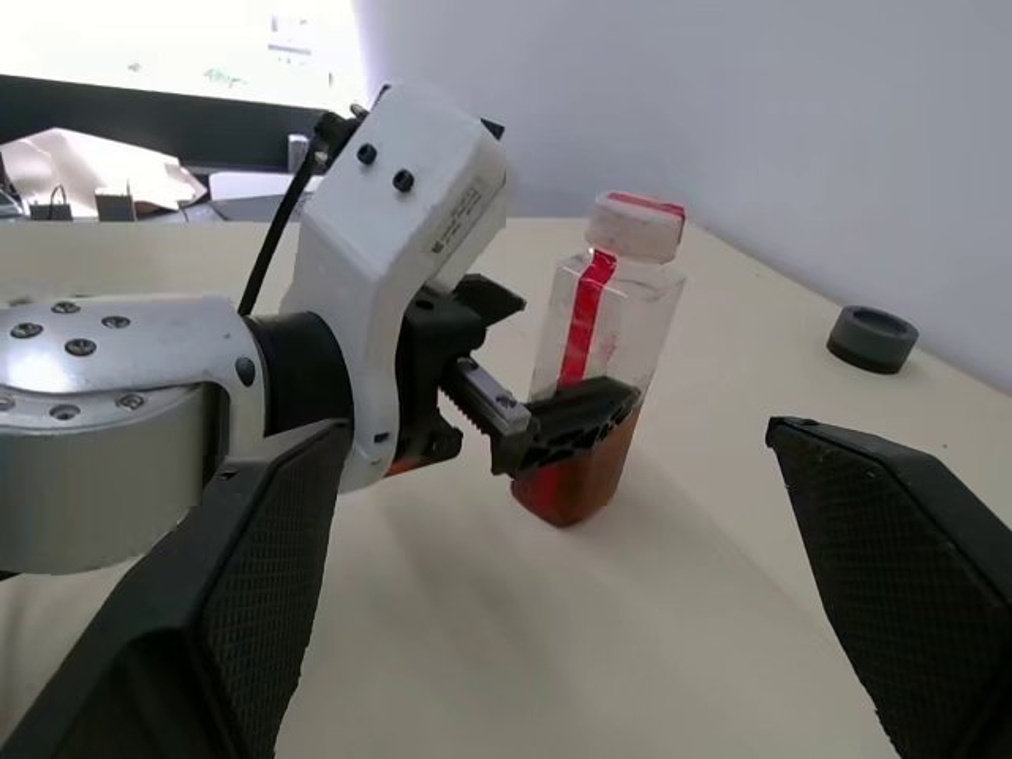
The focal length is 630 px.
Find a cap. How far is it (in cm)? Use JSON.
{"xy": [630, 225], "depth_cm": 24.4}
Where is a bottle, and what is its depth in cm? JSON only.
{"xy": [617, 293], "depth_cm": 24.3}
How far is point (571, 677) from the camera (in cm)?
23.4
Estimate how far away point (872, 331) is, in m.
0.51
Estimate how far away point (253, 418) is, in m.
0.15
